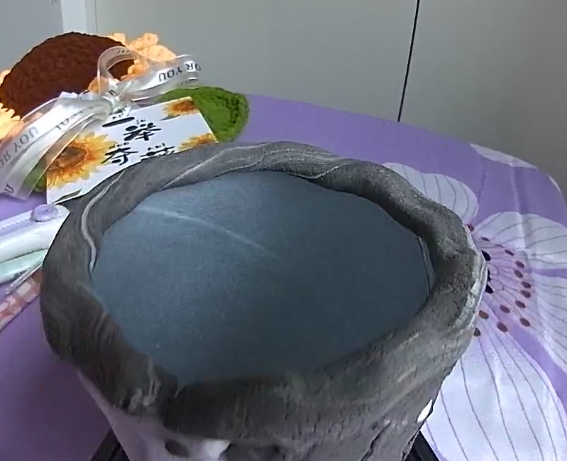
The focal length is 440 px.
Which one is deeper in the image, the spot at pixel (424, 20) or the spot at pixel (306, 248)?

the spot at pixel (424, 20)

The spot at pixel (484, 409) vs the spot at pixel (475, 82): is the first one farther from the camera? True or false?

false

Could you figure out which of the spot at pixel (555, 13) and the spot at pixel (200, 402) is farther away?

the spot at pixel (555, 13)

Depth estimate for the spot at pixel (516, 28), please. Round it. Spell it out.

forty-nine centimetres

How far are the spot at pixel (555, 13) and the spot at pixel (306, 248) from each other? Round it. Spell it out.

sixty centimetres

